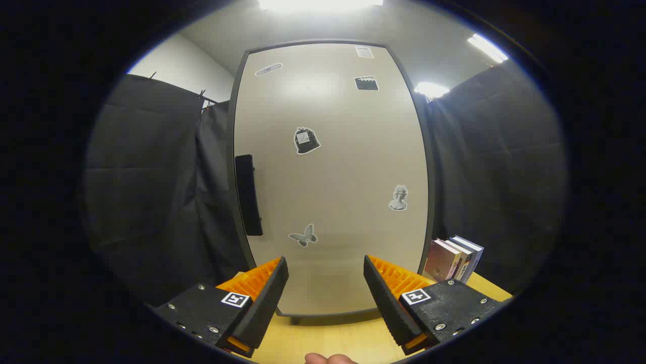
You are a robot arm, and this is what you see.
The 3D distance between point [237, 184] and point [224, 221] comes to eight hundred sixty-one millimetres.
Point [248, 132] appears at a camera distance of two hundred forty-two millimetres.
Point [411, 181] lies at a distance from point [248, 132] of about two hundred ninety-nine millimetres.
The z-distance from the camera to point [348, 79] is two hundred forty-two millimetres.
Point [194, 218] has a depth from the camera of eight hundred one millimetres.
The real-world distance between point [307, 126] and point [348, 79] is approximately one hundred thirty-seven millimetres.
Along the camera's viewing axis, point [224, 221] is eight hundred eighty-four millimetres out.
